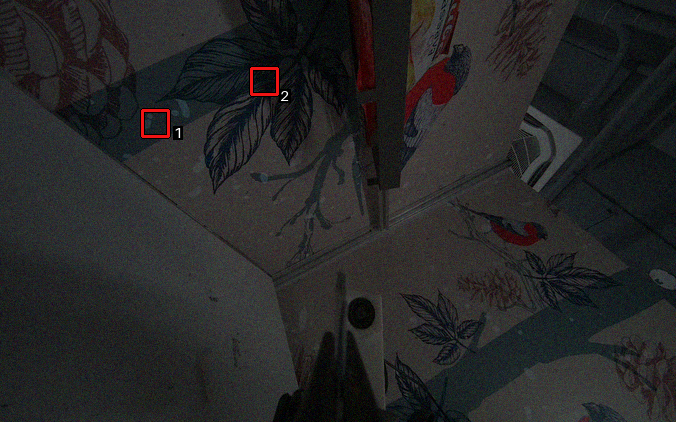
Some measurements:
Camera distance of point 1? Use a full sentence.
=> The camera is separated from point 1 by 35.6 cm.
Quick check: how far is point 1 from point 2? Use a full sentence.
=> The real-world distance between point 1 and point 2 is approximately 17.4 cm.
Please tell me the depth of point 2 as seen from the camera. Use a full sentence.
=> Relative to the camera, point 2 sits at a depth of 38.4 cm.
